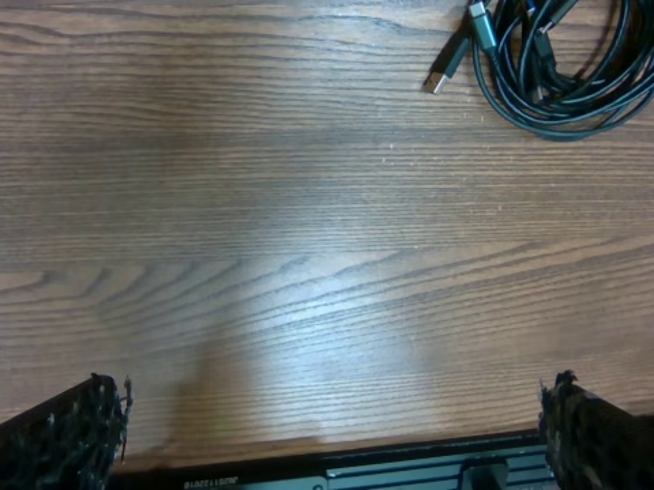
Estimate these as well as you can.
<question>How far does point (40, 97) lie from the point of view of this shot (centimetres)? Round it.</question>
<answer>27cm</answer>
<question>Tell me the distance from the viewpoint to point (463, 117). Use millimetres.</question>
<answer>297mm</answer>
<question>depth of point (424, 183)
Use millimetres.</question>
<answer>313mm</answer>
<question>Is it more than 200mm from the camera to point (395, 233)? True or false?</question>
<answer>true</answer>
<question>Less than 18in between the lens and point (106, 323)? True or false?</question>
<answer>true</answer>
